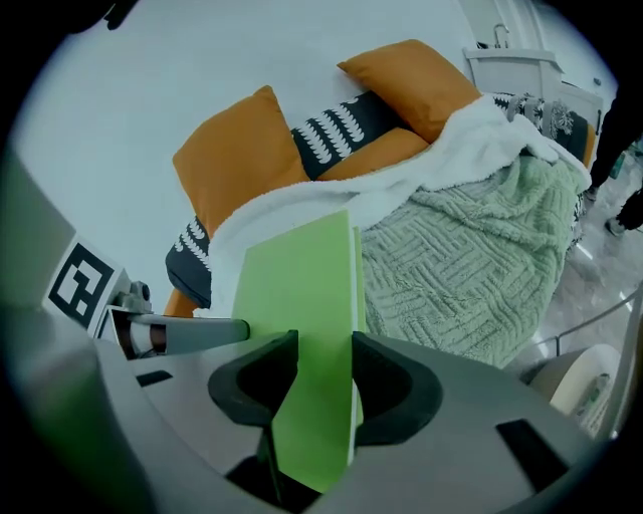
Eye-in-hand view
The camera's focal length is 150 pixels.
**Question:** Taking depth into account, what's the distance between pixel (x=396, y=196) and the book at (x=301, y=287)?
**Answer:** ~31.2 cm

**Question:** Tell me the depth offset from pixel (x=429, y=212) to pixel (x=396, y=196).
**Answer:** ~5.2 cm

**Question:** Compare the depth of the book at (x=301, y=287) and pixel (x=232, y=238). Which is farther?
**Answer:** Pixel (x=232, y=238)

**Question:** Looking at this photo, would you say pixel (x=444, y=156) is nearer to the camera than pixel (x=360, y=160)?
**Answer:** Yes

